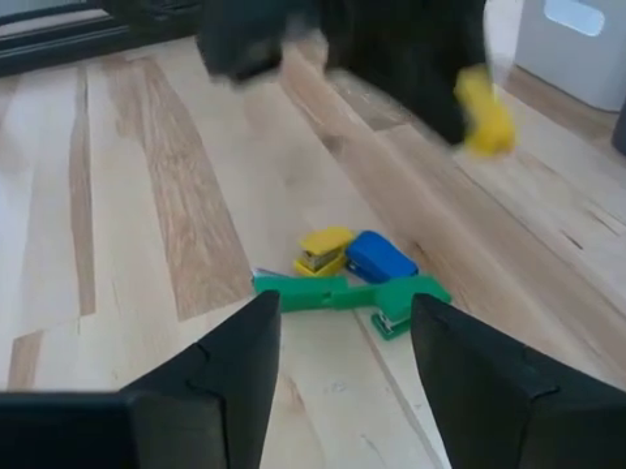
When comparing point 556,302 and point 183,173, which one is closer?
point 556,302

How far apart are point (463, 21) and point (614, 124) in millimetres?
214

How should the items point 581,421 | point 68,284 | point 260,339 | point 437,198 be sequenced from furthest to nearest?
1. point 437,198
2. point 68,284
3. point 260,339
4. point 581,421

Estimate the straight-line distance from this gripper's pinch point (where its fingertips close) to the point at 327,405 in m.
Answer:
0.10

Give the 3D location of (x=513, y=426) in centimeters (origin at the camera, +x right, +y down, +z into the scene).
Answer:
(2.9, 2.8, 6.2)

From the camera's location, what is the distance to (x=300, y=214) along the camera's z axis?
28.2 cm

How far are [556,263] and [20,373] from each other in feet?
0.96

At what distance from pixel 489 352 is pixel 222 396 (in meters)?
0.04

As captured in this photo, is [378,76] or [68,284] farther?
[68,284]

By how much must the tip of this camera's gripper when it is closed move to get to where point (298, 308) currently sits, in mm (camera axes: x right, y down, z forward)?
(-17, 20, 115)

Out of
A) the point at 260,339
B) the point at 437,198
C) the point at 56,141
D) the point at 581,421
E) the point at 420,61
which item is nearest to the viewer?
the point at 581,421

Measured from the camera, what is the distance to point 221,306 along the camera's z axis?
0.23 meters

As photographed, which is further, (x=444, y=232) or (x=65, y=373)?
(x=444, y=232)

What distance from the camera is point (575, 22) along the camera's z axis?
0.33 m

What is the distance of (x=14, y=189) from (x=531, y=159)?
0.38 m

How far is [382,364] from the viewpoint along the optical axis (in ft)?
0.67

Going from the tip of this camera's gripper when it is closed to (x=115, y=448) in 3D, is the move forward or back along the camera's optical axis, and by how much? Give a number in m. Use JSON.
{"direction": "back", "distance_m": 0.073}

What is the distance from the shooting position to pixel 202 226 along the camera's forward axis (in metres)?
0.28

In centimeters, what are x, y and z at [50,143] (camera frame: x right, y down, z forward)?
(-22.6, -7.8, 36.2)

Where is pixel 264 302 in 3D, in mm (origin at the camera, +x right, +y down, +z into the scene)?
(-11, 16, 97)

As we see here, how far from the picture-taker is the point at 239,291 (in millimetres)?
240

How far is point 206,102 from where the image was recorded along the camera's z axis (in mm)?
395

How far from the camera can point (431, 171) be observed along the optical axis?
30.4 cm

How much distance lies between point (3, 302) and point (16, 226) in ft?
0.23

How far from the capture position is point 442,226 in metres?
0.27

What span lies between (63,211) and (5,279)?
6.1cm

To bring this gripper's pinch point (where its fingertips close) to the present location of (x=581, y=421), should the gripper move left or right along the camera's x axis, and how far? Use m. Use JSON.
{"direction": "right", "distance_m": 0.022}
